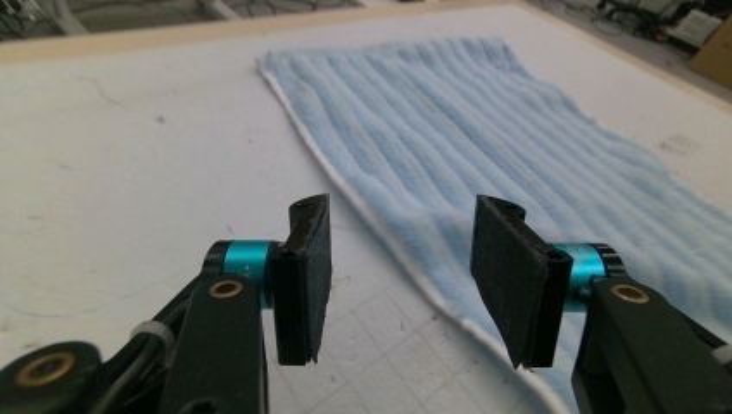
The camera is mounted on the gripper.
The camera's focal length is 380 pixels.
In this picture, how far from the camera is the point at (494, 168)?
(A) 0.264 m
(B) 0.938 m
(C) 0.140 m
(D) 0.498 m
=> (A) 0.264 m
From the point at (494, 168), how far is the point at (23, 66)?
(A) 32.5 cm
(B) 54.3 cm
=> (A) 32.5 cm
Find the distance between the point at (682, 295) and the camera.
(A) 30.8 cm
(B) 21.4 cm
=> (B) 21.4 cm
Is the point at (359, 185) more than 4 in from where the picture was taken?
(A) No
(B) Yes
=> (B) Yes
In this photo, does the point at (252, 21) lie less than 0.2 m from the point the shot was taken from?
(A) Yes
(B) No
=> (B) No
